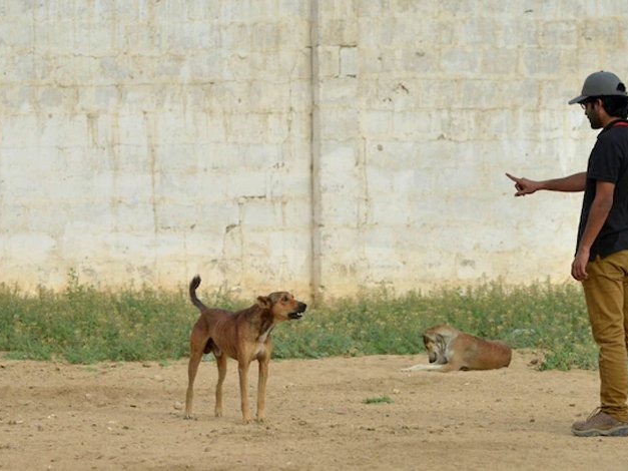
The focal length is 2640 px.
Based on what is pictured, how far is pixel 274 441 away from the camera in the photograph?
51.3ft

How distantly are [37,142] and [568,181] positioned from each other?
11.0 metres

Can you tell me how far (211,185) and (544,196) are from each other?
11.8 feet

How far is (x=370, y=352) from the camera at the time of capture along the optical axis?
2386 centimetres

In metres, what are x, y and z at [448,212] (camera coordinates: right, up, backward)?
(1.42, 0.24, -27.80)

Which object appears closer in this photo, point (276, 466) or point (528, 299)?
point (276, 466)

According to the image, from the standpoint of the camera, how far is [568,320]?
83.0ft

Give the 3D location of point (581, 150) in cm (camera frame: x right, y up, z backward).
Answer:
(286, 90, -2817)

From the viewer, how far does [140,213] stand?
89.4ft

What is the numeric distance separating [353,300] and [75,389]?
752cm

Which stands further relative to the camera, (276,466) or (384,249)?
(384,249)

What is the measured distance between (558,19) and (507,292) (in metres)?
2.94

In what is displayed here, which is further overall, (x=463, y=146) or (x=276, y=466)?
(x=463, y=146)

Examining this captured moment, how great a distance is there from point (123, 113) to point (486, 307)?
4.29 meters

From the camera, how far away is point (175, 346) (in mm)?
23666

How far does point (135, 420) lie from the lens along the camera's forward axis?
17.4 metres

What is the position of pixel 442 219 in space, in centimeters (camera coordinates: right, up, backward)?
(135, 16, -2779)

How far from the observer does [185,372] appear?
22.0 meters

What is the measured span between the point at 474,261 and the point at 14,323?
5507 mm

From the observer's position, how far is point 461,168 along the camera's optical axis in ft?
91.3

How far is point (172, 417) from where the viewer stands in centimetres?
1773
